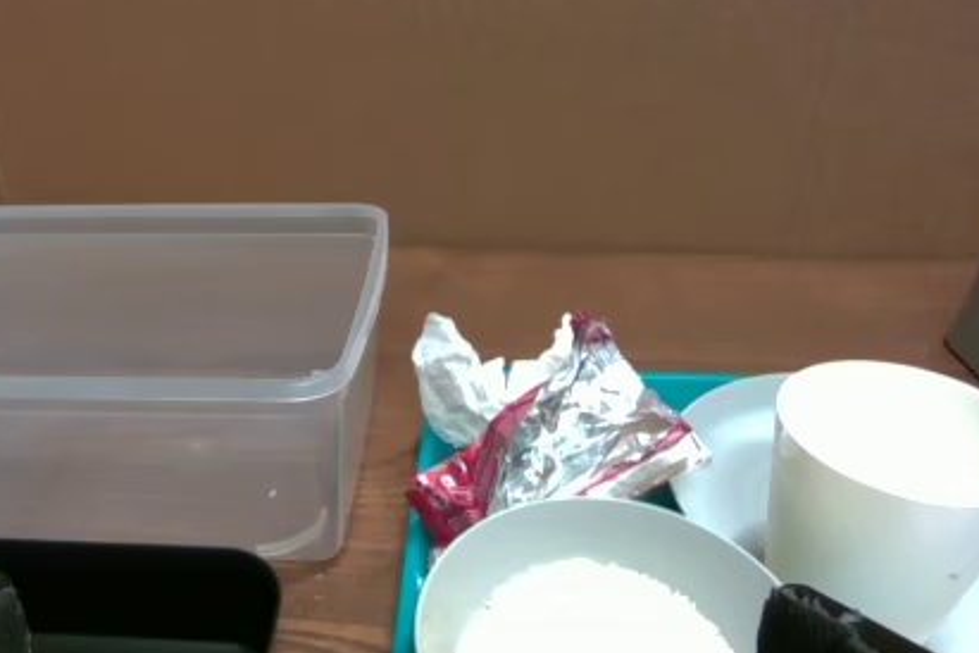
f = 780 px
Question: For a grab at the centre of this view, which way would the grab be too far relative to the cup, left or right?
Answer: left

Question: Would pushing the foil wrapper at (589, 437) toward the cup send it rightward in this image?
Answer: yes

